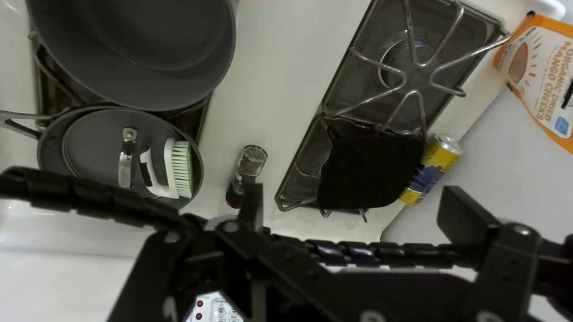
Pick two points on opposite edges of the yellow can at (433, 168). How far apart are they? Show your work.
Real size ≈ 14.6 cm
Endpoints: (415, 205), (449, 137)
Size in the image = √((449 - 415)² + (205 - 137)²) = 76 px
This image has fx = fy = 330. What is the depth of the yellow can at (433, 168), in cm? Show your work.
Distance from the camera = focal length × real size / size in the image = 330 × 14.6 / 76 = 63.4 cm
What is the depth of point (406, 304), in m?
0.083
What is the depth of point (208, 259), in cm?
11.1
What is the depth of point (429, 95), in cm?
55.0
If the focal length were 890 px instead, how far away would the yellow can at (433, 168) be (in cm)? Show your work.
Distance from the camera = focal length × real size / size in the image = 890 × 14.6 / 76 = 171.0 cm
